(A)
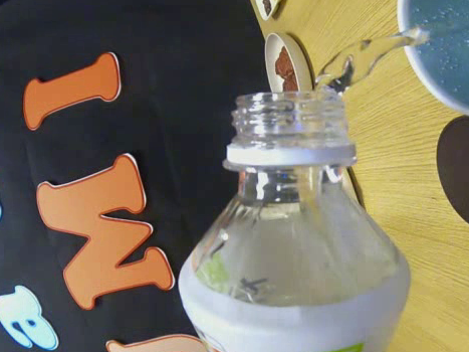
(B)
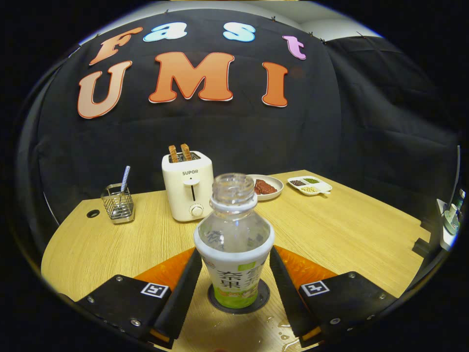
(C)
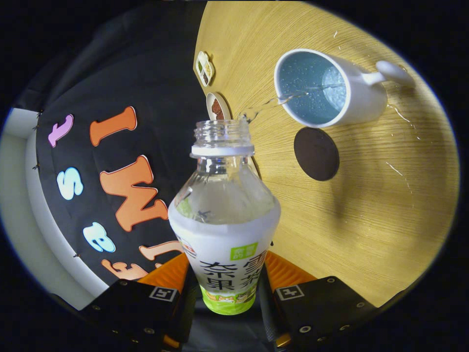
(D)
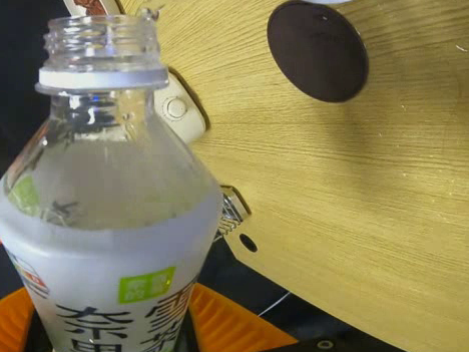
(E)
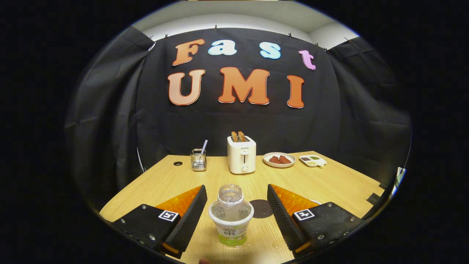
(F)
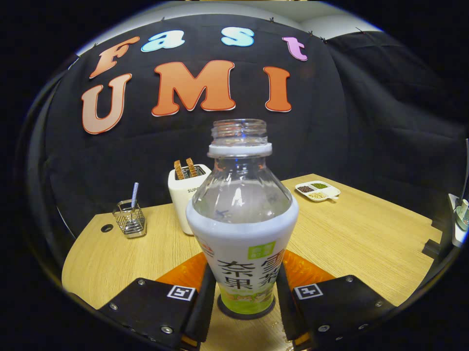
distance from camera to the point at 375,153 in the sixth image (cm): 74.3
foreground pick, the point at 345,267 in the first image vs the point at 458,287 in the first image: point at 345,267 in the first image
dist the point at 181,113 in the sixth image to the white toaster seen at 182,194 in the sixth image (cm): 41.4
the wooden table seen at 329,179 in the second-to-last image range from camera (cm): 39.9
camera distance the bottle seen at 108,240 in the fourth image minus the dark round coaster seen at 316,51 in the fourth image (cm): -19.8
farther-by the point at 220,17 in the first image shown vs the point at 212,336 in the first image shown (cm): 69.3
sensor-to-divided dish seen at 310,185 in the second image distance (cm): 54.8
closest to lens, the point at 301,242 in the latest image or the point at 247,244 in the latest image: point at 247,244 in the latest image
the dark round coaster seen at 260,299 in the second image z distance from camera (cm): 16.4
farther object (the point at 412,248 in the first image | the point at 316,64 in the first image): point at 316,64 in the first image
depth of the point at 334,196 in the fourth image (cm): 39.3
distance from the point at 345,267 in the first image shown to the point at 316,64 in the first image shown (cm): 43.3
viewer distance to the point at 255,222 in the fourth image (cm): 58.8
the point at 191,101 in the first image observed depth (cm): 75.6
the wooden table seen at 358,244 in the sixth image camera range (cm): 26.3
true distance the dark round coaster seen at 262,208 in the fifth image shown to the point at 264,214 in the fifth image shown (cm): 2.6
